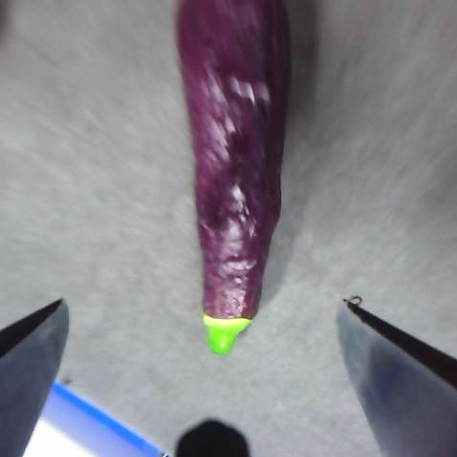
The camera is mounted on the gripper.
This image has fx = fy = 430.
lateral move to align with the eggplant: 0.4 in right
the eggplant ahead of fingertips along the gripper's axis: 1.7 in
